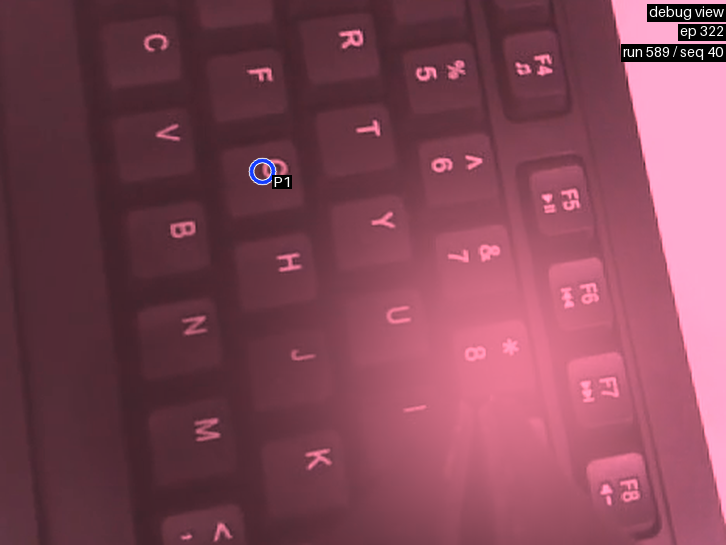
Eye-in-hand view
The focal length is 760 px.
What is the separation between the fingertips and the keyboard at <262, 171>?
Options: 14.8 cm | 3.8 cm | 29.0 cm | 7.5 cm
7.5 cm
